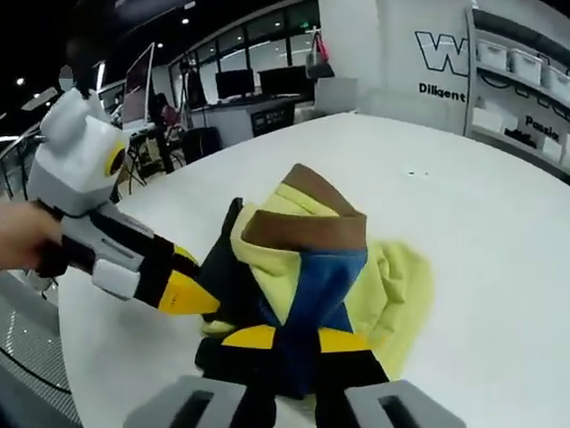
### i need the depth for the garment @ <306, 265>
Tell me briefly.
Estimated at 3.9 inches.

### How much is the distance from the garment @ <306, 265> to pixel <459, 109>? Tell me briefly.
I'd say 104.0 inches.

### Say which is nearer to the lens: pixel <294, 40> or pixel <240, 122>. Tell me briefly.
Looks like pixel <240, 122>.

### Judging by depth only, is pixel <459, 109> nearer to the viewer than pixel <253, 146>? Return a boolean.
False

### So how far is pixel <323, 268> from pixel <113, 301>? Tell me briefly.
I'd say 9.8 inches.

### In this picture, how far from the camera is pixel <330, 125>? Tell me briefly.
Pixel <330, 125> sits about 30.1 inches away.

### What's the z-distance of pixel <113, 301> from the camera? Tell me briefly.
Somewhere near 7.5 inches.

### Work out how far pixel <323, 268> is from the camera's viewpoint. Tell me briefly.
That's 3.9 inches.

